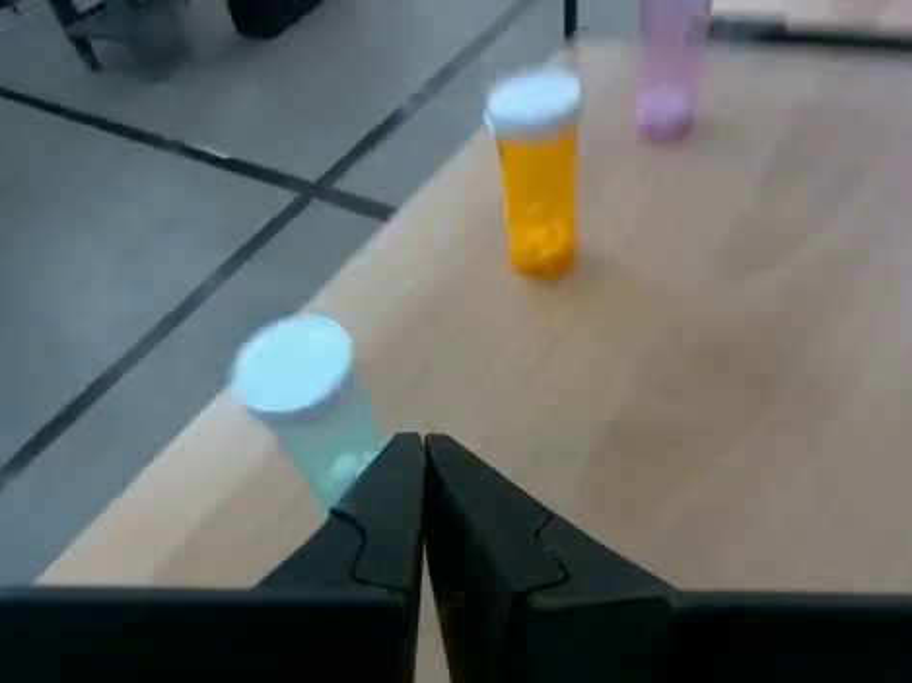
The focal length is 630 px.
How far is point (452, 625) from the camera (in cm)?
8.6
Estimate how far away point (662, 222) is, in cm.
21.9
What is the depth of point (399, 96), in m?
2.302
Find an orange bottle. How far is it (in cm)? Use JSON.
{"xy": [533, 98], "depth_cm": 17.9}
